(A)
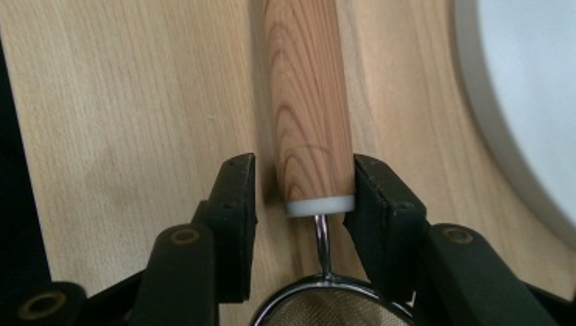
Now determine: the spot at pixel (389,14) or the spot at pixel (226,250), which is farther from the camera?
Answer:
the spot at pixel (389,14)
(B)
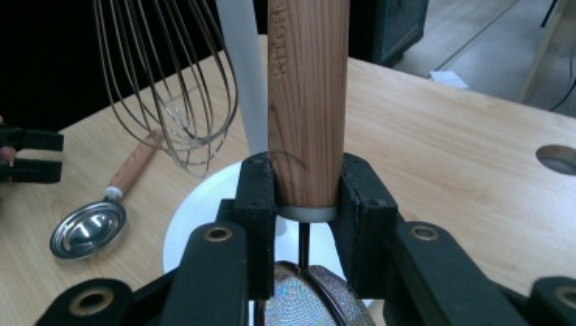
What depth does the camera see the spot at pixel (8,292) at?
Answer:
293 millimeters
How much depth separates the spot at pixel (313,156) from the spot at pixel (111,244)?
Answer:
230 millimeters
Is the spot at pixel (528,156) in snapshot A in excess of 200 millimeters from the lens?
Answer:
no
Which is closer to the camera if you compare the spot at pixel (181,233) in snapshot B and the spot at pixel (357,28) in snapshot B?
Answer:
the spot at pixel (181,233) in snapshot B
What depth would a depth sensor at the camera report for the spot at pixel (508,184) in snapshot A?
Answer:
116 millimeters
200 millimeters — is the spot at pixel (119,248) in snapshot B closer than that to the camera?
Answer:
no
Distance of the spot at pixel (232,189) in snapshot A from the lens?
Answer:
76 millimeters
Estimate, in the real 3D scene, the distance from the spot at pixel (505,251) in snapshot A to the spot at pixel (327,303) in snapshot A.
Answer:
64 millimeters
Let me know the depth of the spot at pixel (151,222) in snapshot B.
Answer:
339 millimeters
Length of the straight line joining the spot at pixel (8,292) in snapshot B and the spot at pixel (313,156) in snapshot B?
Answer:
347 millimeters
